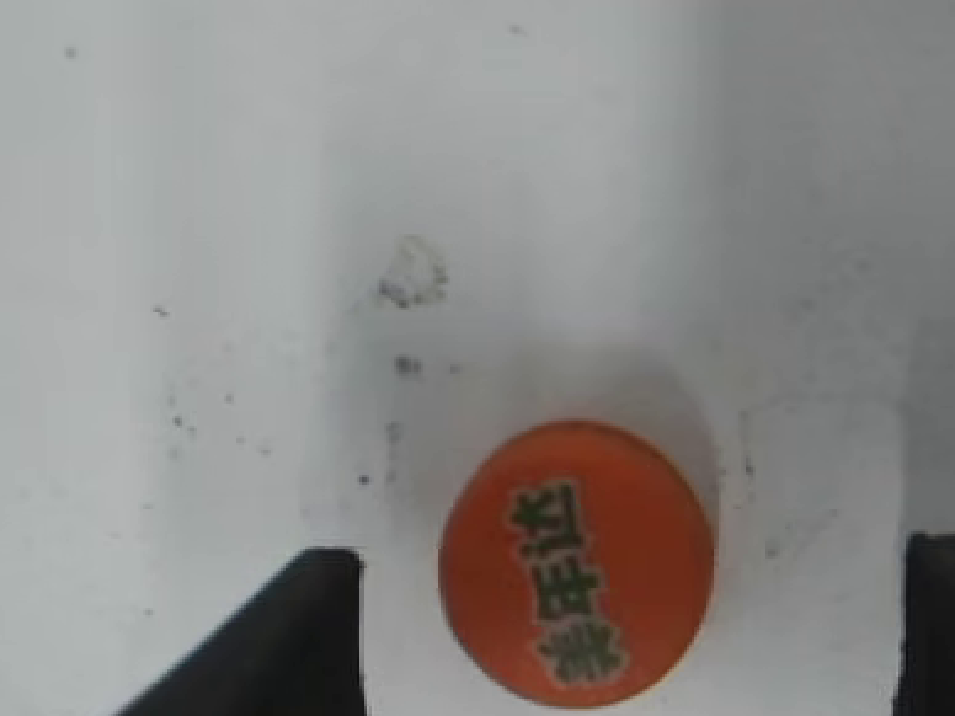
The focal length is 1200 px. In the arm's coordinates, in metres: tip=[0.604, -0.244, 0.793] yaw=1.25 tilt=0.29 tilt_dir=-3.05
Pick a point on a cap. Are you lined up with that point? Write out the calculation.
Cap: at (579, 557)
Where the gripper would land: (636, 627)
Error right in the image ~ -0.006 m
Error up in the image ~ 0.008 m
Image right, in the arm's axes = (cos(yaw), sin(yaw)) = (cos(1.25), sin(1.25)) = (0.315, 0.949)
Image up, in the arm's axes = (-sin(yaw), cos(yaw)) = (-0.949, 0.315)
Move = error right * image right + error up * image up = -0.006 * (0.315, 0.949) + 0.008 * (-0.949, 0.315) = (-0.009, -0.003) m
Goal = tip + move = (0.604, -0.244) + (-0.009, -0.003) = (0.595, -0.247) m
Length of the move = sqrt((-0.009)**2 + (-0.003)**2) = 0.009 m
Lined up (within 0.02 m)? 0.009 < 0.02, so yes
